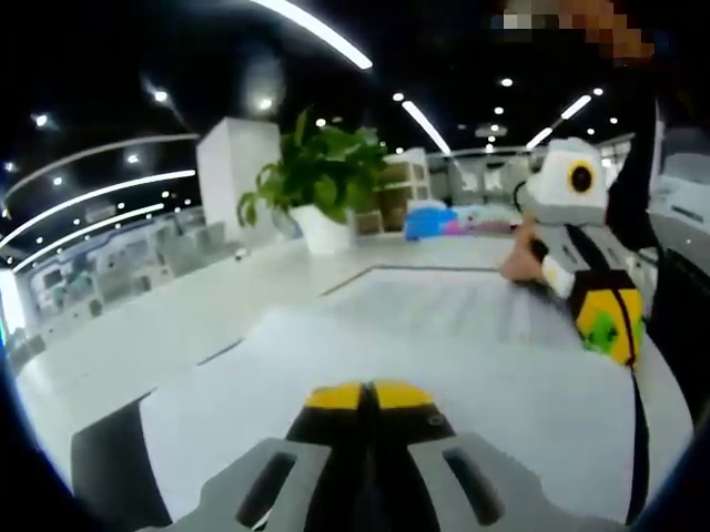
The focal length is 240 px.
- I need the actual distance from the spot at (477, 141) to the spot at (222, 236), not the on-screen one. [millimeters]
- Around 5065 mm.
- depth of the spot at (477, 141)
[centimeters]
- Around 413.9 cm.
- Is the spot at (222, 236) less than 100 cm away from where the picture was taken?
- No.
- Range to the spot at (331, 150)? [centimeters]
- Around 47.7 cm.
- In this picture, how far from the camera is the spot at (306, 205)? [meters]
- Around 0.507 m.
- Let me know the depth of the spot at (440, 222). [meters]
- Around 0.519 m.
